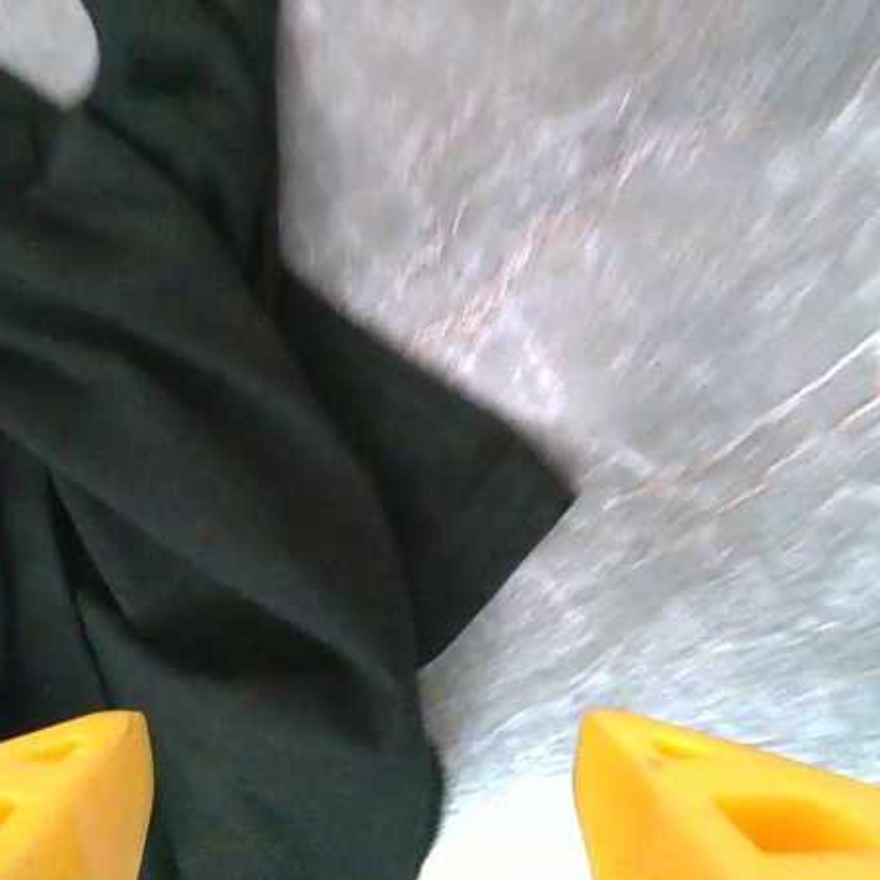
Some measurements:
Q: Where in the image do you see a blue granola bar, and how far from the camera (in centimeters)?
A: No blue granola bar in this image.
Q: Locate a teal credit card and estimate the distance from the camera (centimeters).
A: Not in frame.
Q: At which pixel can you see a black t-shirt, and how far away, in centimeters?
A: (119, 447), 17 cm
